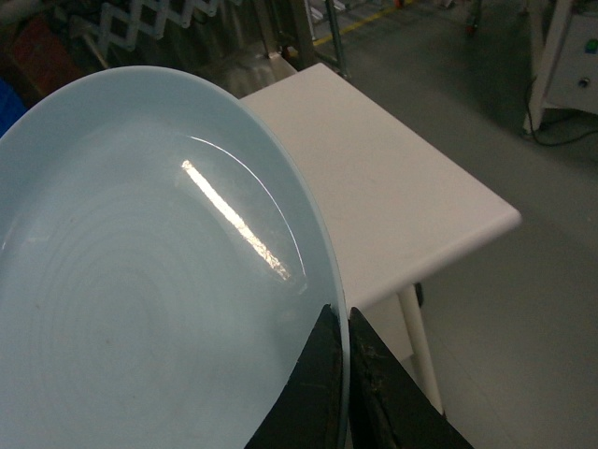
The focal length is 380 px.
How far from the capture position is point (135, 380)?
12.6 centimetres

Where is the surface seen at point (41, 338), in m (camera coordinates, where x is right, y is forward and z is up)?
(-0.100, 0.141, -0.039)

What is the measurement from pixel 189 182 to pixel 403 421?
0.100 m

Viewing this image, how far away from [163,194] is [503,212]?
0.377 meters

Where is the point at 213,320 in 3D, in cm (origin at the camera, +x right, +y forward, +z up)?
(-2.9, 11.9, -2.7)

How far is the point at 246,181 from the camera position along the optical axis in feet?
0.386

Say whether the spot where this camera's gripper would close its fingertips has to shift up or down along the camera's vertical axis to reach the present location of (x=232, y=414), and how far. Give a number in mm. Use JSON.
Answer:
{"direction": "down", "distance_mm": 31}

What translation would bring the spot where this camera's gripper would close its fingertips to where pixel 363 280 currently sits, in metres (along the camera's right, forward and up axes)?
(0.050, 0.291, -0.025)

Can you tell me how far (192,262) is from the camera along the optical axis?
0.407ft

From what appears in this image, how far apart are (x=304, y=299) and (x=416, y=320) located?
0.598 m

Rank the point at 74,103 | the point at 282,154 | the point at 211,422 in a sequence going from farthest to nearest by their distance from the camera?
1. the point at 74,103
2. the point at 211,422
3. the point at 282,154

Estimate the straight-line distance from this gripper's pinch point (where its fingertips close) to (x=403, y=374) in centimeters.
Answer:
3.0

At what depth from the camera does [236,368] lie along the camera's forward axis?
0.367 feet

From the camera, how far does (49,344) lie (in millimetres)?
140

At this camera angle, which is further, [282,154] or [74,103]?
[74,103]

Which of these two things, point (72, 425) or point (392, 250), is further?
point (392, 250)

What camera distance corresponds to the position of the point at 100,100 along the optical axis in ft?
0.438

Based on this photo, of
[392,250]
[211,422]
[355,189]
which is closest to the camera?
[211,422]

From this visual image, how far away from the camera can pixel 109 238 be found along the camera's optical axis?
14.0 centimetres

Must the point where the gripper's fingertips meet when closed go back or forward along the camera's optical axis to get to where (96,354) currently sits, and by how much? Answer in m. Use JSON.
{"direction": "forward", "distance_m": 0.032}

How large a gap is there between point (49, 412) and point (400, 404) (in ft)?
0.434

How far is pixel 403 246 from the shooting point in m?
0.408

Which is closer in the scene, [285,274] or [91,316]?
[285,274]

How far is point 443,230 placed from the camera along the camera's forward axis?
16.06 inches

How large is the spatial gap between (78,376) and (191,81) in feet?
0.362

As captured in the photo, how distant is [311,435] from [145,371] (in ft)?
0.282

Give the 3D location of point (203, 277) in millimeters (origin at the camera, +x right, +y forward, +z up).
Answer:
(-33, 122, -14)
